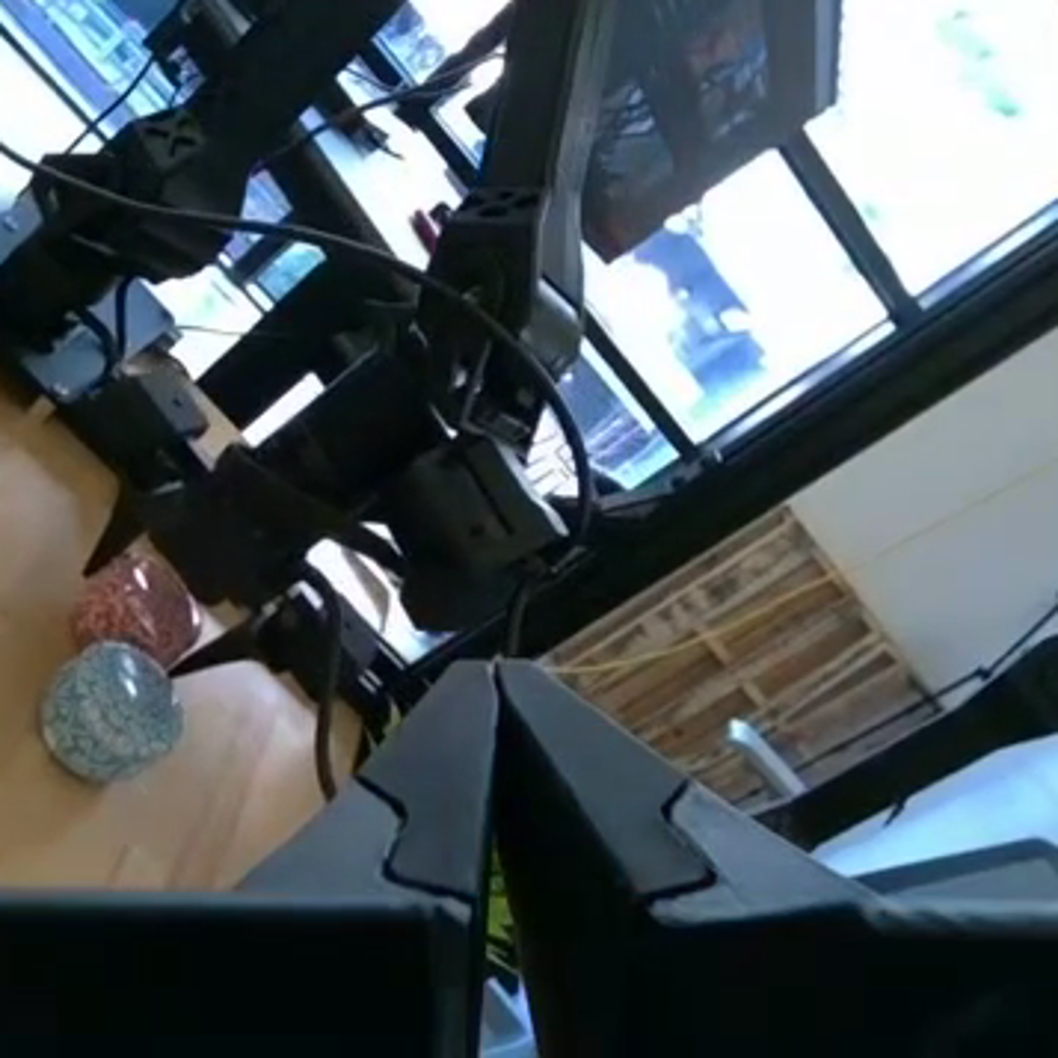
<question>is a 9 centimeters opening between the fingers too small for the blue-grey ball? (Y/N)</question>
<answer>N</answer>
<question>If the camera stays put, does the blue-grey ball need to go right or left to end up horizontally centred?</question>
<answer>right</answer>
